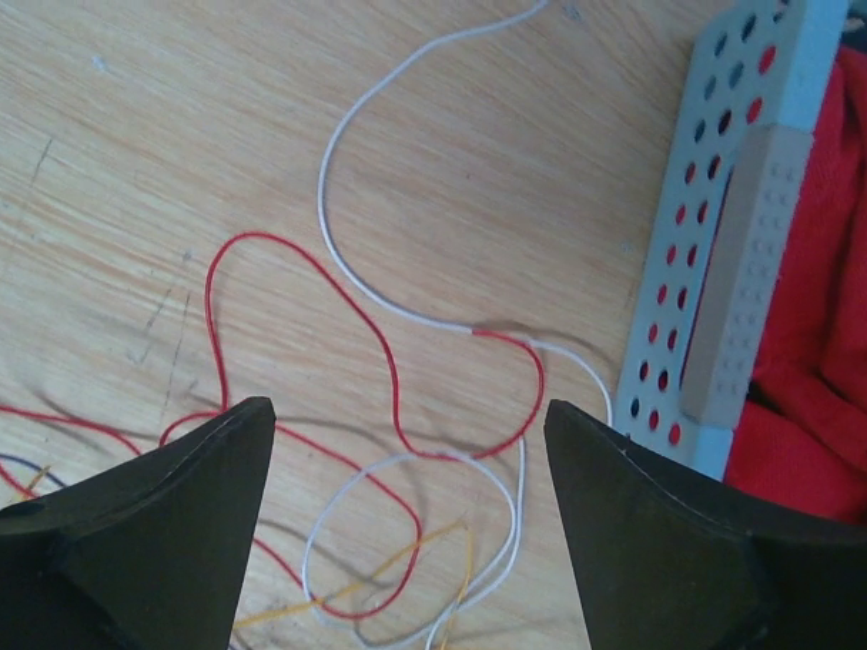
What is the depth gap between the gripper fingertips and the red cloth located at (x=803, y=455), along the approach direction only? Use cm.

0.9 cm

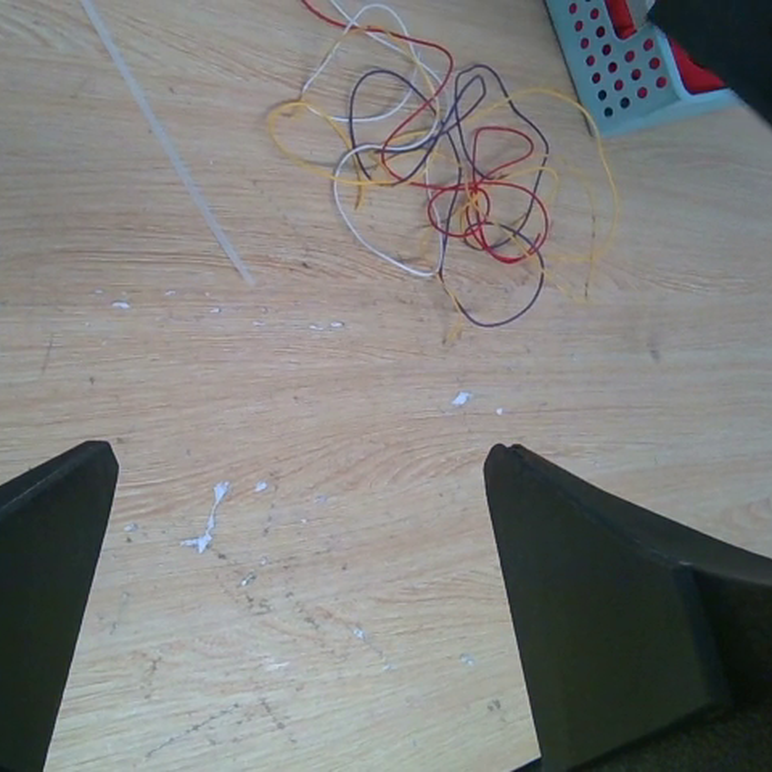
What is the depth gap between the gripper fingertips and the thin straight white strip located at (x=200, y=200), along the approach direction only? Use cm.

23.0 cm

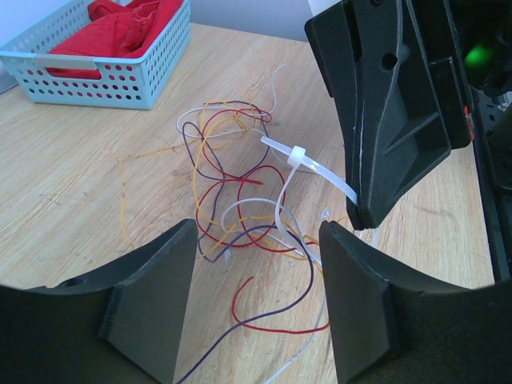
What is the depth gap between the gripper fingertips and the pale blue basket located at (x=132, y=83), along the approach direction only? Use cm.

31.6 cm

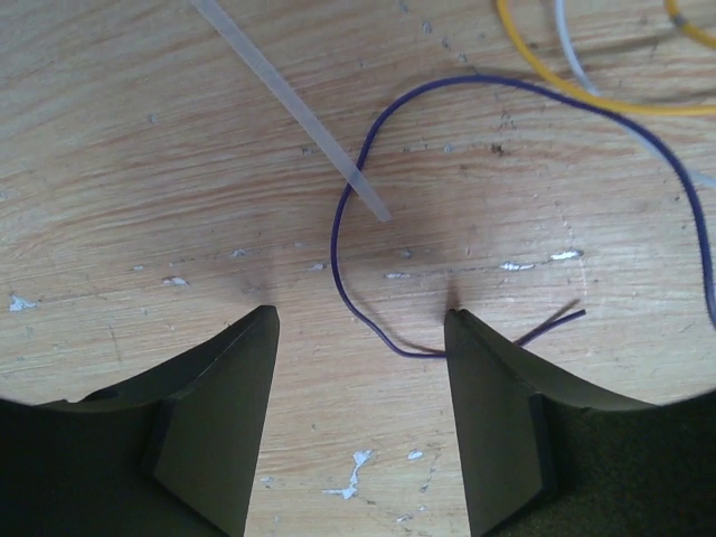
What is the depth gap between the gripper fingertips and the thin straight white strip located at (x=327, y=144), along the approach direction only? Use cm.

2.5 cm

